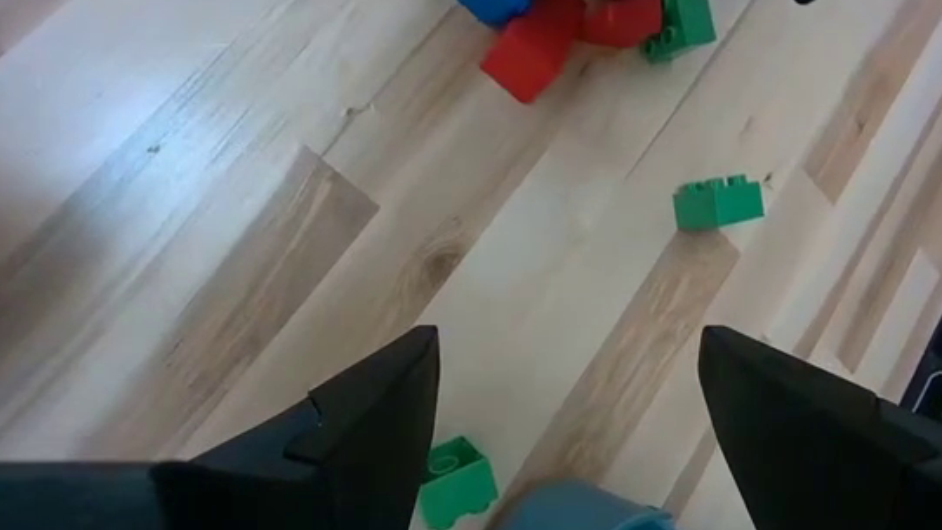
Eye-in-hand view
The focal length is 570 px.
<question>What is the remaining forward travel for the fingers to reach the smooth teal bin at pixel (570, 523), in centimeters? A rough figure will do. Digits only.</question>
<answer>8</answer>
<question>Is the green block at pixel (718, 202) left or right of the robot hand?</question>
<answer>right</answer>
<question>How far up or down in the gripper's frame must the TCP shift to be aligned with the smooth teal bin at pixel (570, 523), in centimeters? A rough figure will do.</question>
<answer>13 down</answer>
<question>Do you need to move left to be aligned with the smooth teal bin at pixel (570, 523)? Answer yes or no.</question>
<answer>no</answer>
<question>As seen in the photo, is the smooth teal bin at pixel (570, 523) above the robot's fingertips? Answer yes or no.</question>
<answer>no</answer>
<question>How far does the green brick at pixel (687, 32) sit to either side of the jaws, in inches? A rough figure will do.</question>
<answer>3 to the right</answer>
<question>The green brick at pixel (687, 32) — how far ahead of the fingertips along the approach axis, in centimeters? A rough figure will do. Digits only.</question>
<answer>20</answer>
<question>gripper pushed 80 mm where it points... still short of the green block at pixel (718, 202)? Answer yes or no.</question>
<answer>yes</answer>
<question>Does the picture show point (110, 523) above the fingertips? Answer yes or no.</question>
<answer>no</answer>
